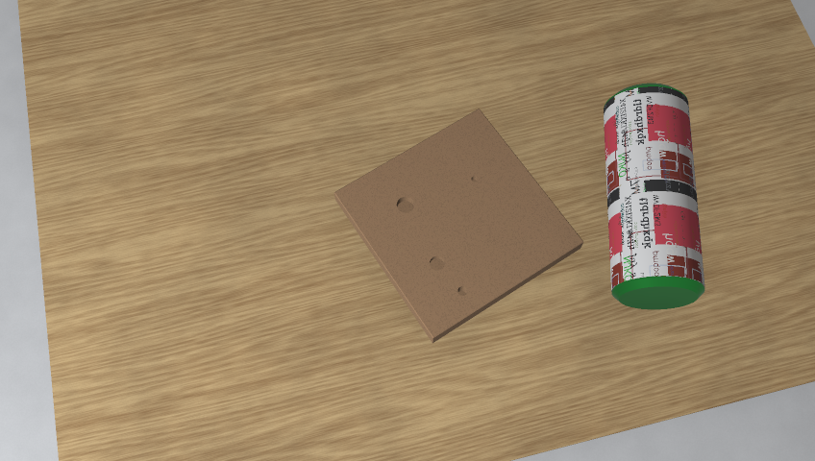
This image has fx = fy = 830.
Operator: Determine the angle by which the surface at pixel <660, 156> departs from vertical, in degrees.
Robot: 89°
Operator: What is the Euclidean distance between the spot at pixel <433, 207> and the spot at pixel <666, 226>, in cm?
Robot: 14.2 cm
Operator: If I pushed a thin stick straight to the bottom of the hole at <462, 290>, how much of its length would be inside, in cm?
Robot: 0.9 cm
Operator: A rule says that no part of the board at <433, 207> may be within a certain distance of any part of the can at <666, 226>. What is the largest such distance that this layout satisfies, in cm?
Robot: 1.6 cm
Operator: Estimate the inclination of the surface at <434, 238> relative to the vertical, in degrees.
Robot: 90°
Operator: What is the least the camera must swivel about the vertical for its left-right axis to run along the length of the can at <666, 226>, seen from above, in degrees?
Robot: 87°
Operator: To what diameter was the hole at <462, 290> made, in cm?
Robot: 0.6 cm
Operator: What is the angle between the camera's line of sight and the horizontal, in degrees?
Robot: 68°
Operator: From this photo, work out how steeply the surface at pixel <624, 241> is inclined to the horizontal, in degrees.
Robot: 57°
